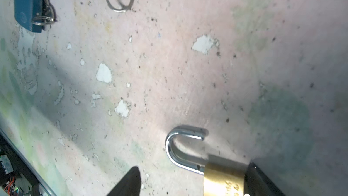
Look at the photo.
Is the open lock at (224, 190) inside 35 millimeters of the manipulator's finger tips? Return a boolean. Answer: true
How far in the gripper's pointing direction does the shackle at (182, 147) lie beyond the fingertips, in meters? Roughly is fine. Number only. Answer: 0.02
